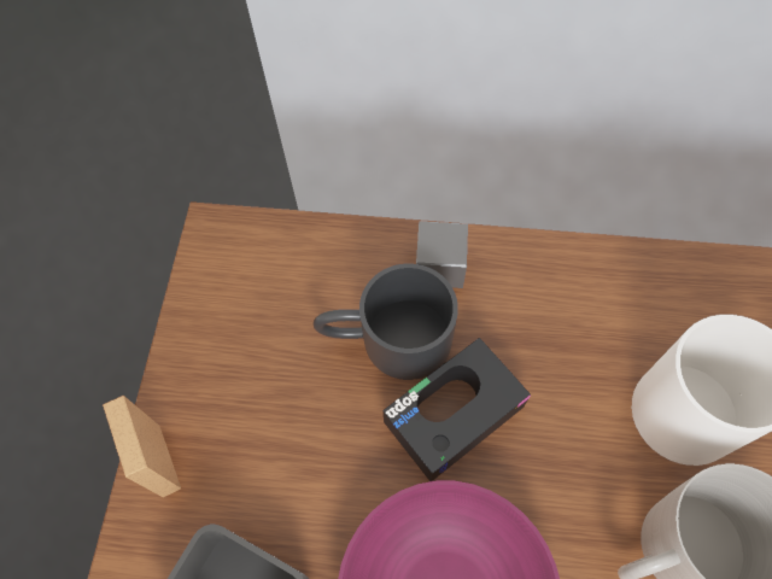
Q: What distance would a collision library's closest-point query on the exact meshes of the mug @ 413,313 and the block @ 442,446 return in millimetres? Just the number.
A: 8
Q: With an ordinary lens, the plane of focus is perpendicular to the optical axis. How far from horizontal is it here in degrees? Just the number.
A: 26
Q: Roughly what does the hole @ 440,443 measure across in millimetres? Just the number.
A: 14
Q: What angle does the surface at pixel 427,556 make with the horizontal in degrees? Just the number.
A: 2
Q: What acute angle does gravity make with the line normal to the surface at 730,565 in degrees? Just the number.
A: 0
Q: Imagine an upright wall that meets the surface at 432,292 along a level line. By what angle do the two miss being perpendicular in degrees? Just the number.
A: 89
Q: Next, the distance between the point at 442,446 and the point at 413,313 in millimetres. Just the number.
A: 135
